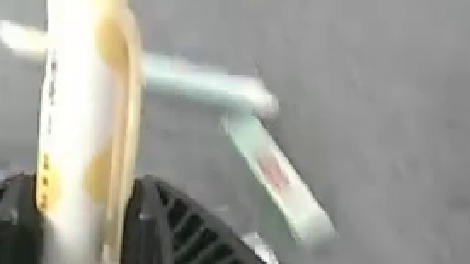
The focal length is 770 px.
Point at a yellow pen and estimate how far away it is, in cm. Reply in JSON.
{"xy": [91, 104], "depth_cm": 12.7}
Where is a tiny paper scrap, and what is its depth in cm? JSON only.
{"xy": [307, 218], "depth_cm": 35.9}
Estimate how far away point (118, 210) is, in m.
0.13
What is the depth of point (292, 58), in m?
0.40
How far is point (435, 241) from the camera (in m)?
0.35
